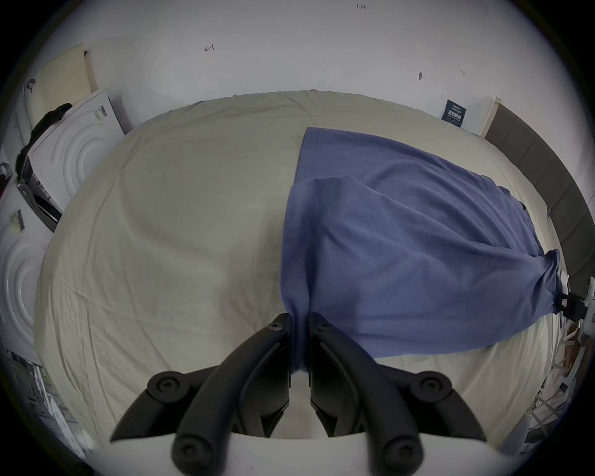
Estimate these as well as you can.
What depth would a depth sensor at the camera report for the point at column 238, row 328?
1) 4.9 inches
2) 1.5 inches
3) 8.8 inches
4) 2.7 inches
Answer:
1
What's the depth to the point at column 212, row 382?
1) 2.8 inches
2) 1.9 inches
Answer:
2
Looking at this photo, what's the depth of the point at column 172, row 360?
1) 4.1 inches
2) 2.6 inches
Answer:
1
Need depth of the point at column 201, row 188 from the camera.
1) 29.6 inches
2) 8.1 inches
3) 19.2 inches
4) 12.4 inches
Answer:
2
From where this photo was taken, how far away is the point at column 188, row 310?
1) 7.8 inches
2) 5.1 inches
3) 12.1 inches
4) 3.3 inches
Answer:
2
